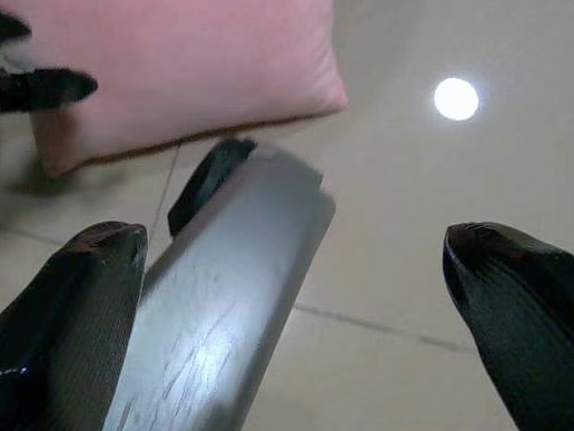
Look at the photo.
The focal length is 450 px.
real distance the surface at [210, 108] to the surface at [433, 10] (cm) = 38
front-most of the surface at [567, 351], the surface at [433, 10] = surface at [567, 351]
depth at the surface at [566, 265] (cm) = 8
